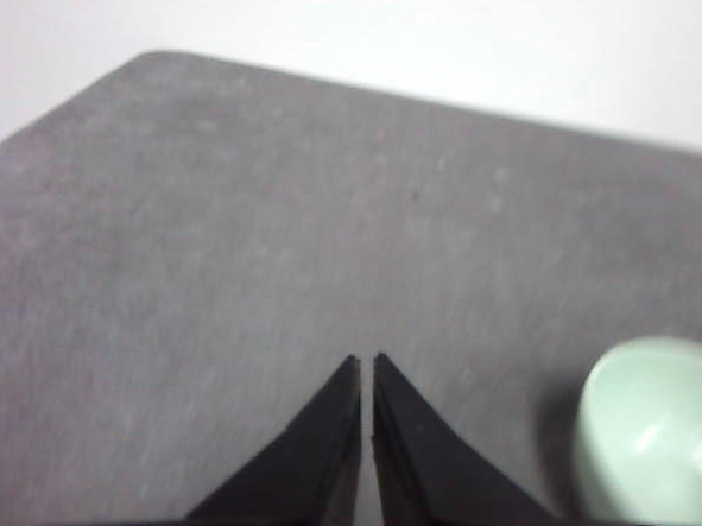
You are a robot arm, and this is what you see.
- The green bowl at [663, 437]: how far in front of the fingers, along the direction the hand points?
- Along where the gripper points, the separation between its tips and the green bowl at [663, 437] is 0.134 m.
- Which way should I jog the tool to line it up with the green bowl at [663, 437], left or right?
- The green bowl at [663, 437] is positioned to the gripper's right.
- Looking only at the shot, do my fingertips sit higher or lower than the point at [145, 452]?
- In the shot, the fingertips appear higher than the point at [145, 452].
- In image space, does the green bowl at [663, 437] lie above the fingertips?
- No.
